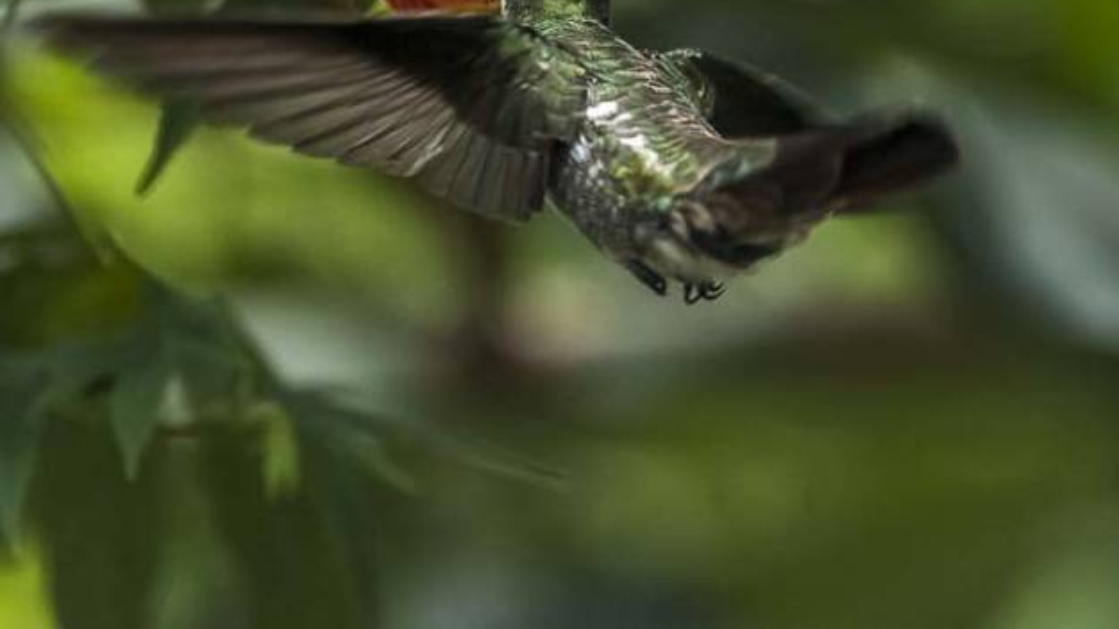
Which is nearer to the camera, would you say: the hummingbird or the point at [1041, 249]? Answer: Looks like the hummingbird.
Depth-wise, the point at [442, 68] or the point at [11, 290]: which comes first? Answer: The point at [442, 68] is closer.
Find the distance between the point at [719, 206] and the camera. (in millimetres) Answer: 361mm, roughly.
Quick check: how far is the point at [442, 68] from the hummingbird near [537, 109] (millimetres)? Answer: Roughly 11mm.
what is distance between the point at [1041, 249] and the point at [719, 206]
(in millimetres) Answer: Around 261mm.
